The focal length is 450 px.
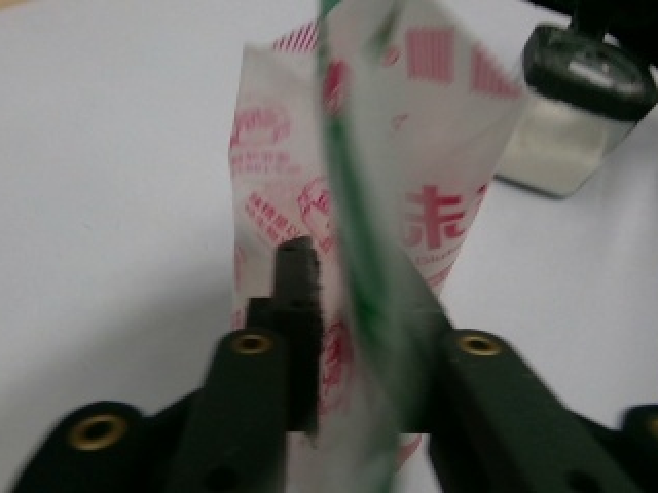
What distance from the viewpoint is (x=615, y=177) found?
0.36 m

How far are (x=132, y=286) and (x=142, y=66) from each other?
195 millimetres

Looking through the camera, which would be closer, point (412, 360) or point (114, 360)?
point (412, 360)

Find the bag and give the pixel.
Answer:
[399, 161]

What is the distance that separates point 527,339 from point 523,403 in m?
0.20

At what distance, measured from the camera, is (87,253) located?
0.21m

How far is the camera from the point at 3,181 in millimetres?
231

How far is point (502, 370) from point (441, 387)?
0.034 ft

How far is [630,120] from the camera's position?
0.27 metres

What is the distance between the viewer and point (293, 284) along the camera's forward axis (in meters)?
0.09

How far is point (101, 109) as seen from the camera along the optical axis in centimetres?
28.3

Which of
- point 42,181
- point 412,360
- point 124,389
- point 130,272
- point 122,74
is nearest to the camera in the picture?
point 412,360

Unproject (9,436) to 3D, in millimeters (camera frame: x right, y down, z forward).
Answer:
(-120, 72, 158)

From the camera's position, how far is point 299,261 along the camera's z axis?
10.8cm

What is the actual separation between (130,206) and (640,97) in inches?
11.40

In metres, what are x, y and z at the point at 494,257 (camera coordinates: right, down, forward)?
(0.098, 0.007, 0.274)

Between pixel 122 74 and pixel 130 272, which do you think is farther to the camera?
pixel 122 74

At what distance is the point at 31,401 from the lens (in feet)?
0.55
